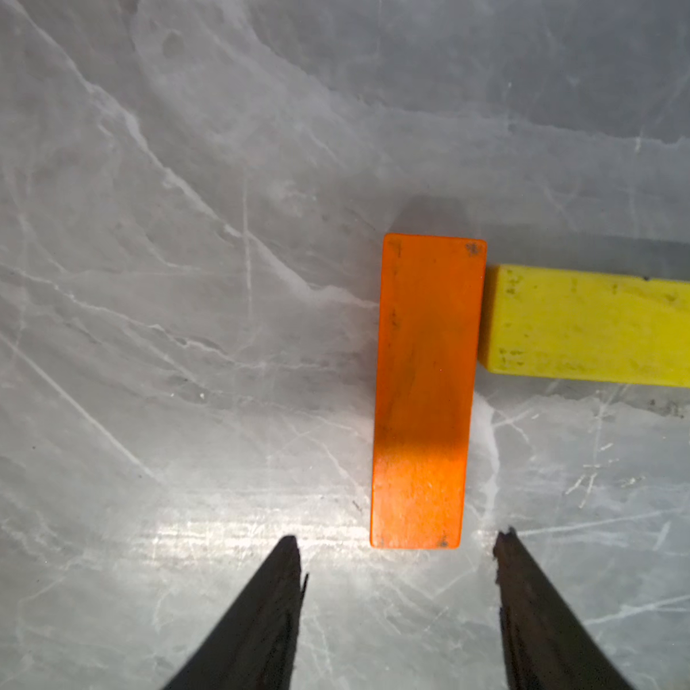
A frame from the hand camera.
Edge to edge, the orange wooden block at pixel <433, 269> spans 3 cm.
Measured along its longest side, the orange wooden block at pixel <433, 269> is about 9 cm.
